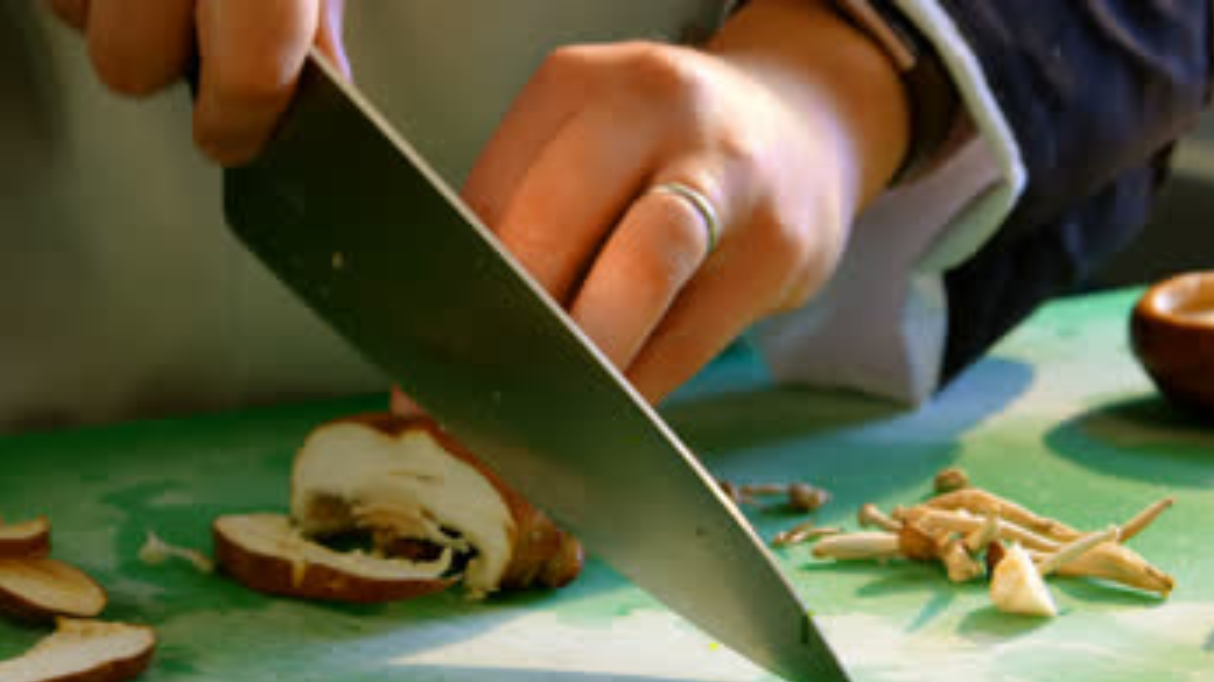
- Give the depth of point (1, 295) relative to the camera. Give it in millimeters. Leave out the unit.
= 836
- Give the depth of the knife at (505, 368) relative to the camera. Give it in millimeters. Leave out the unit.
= 622
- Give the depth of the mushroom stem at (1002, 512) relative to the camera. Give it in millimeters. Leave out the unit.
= 687
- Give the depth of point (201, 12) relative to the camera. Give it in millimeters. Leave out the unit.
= 627
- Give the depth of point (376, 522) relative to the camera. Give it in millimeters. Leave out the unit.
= 681
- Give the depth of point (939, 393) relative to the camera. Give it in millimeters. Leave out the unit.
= 834
